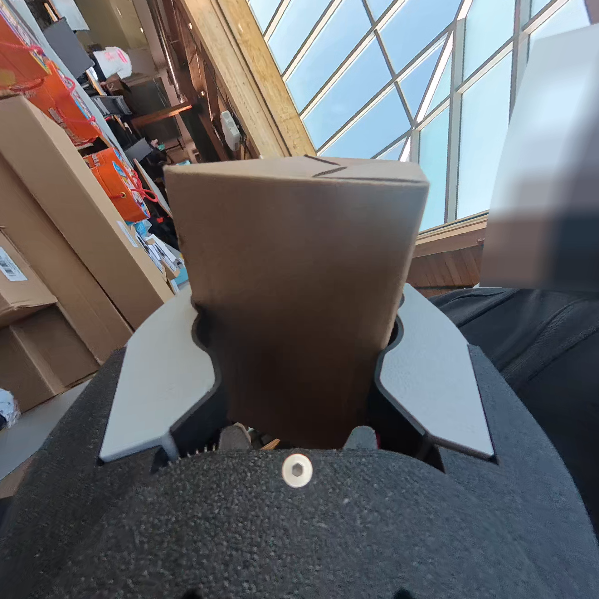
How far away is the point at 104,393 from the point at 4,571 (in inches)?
1.35

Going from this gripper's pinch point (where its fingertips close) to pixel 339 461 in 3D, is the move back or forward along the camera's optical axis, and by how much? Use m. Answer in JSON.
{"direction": "back", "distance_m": 0.093}

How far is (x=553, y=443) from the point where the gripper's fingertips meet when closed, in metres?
0.254

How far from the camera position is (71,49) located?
2.231 meters

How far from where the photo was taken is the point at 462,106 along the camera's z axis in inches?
139.35

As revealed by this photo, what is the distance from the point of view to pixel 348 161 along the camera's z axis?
0.363 ft

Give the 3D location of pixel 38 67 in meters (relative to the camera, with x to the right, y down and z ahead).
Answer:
(-0.414, -0.368, 0.399)

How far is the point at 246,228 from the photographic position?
84mm

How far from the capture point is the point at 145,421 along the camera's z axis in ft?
0.204

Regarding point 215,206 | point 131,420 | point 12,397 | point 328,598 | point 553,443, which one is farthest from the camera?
point 12,397

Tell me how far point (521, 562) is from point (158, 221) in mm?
4836

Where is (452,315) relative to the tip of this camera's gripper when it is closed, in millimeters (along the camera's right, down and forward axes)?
(223, 33, 222)

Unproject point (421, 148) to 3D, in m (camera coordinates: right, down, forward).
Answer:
(2.087, -2.579, 4.305)

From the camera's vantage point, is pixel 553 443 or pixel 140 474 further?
pixel 553 443

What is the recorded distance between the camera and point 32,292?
340 millimetres

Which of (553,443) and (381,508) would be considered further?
(553,443)

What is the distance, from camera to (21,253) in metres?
0.362

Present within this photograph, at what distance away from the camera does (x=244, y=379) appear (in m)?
0.119

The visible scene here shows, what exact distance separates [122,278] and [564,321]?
0.584 m

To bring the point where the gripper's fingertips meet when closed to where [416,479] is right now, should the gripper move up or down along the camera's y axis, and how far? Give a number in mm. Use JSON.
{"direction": "down", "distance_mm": 44}

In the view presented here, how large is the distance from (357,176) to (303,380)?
0.268ft

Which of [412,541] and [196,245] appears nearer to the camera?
[412,541]

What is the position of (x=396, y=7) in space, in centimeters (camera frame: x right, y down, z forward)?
(149.8, -450.8, 387.3)

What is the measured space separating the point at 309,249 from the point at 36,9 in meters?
7.352

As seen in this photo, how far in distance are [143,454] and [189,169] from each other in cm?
8.1

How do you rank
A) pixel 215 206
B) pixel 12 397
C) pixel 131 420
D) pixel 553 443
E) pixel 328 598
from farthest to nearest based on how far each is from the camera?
1. pixel 12 397
2. pixel 553 443
3. pixel 215 206
4. pixel 131 420
5. pixel 328 598

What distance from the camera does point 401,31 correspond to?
3972 mm
